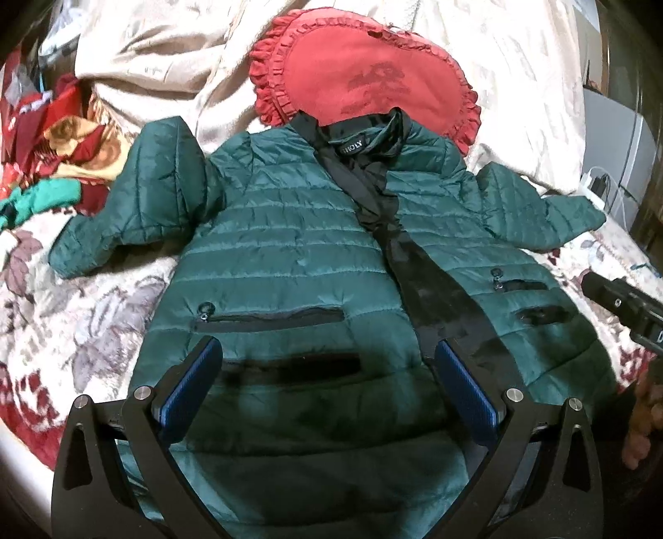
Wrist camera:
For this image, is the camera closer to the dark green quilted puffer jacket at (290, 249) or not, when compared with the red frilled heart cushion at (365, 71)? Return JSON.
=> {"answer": true}
